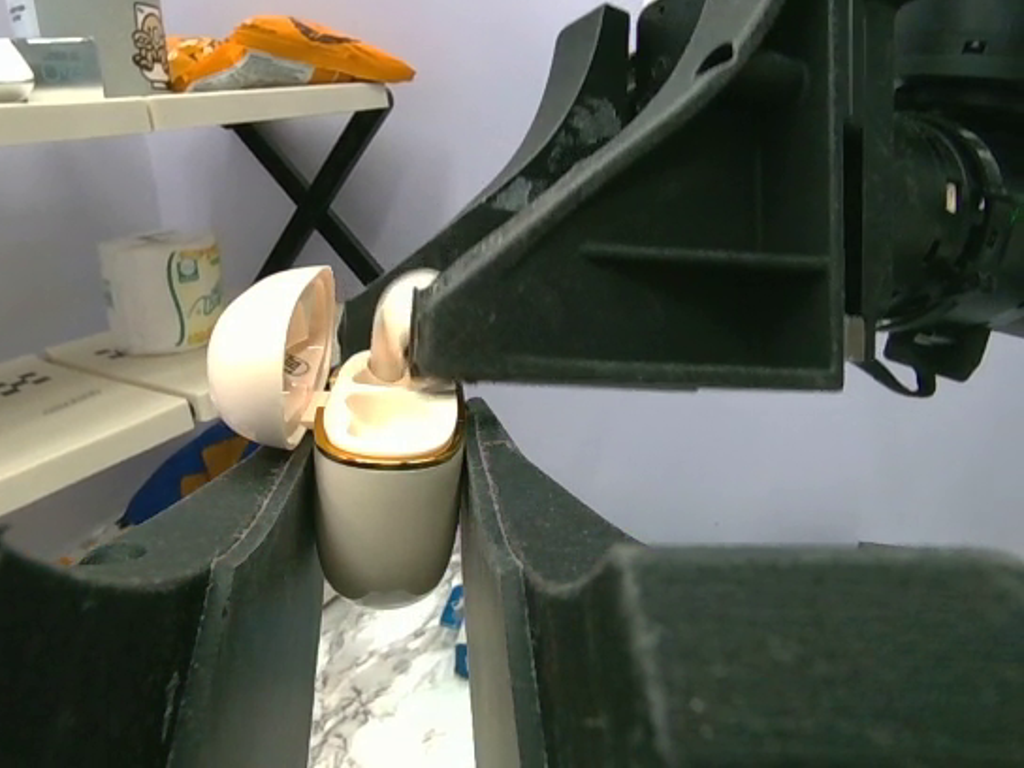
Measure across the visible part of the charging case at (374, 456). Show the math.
Real size ≈ 5.1 cm
Edge pixels: (260, 283), (447, 565)
Size in pixels = √((447 - 260)² + (565 - 283)²) = 338 px
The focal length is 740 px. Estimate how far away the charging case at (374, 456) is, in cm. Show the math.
Distance from the camera = focal length · real size / size in pixels = 740 · 5.1 / 338 = 11.2 cm
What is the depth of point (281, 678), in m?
0.096
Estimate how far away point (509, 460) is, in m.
0.109
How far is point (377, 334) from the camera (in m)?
0.128
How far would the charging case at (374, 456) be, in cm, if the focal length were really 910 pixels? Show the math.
Distance from the camera = focal length · real size / size in pixels = 910 · 5.1 / 338 = 13.7 cm
